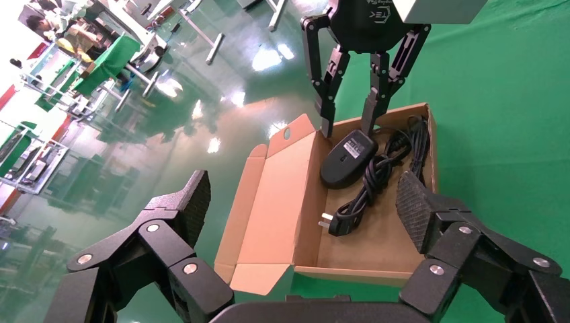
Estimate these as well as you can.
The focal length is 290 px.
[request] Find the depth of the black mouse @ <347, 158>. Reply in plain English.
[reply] Close to 0.464 m.
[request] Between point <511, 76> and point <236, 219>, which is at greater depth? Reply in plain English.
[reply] The more distant is point <236, 219>.
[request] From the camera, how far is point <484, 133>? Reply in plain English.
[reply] I'd estimate 0.394 m.
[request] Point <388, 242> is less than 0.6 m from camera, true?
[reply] Yes
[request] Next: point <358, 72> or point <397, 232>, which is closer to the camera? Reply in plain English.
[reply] It looks like point <397, 232> is nearer.
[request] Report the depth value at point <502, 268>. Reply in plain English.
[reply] It's roughly 0.096 m from the lens.
